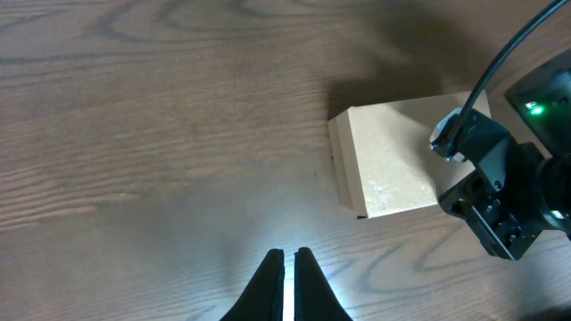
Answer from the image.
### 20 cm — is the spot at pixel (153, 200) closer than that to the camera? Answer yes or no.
no

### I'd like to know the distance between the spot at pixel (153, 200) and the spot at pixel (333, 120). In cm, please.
about 28.4 cm

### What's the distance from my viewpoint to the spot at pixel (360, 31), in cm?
about 47.1 cm

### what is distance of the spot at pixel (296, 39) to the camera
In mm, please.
about 456 mm

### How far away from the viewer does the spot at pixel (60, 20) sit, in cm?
about 41.2 cm

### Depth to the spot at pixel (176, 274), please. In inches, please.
about 16.4 in

